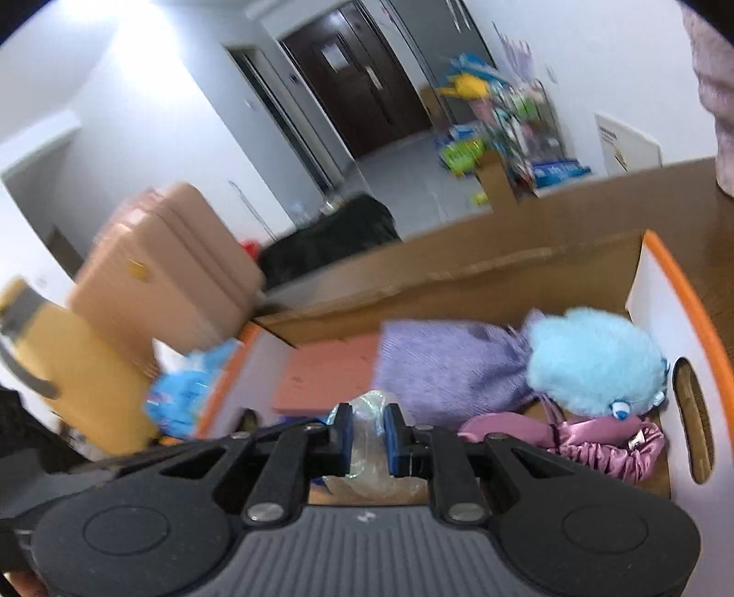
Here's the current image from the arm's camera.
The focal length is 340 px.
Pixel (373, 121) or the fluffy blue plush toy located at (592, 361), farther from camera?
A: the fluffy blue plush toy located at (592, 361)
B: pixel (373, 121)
B: pixel (373, 121)
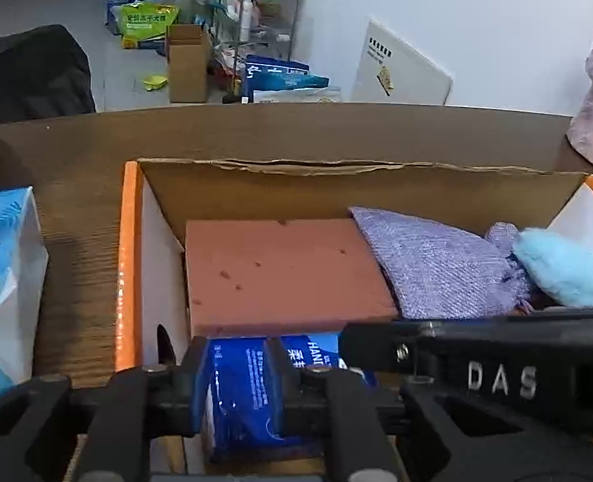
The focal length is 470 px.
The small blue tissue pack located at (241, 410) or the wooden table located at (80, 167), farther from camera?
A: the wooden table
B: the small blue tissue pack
A: the wooden table
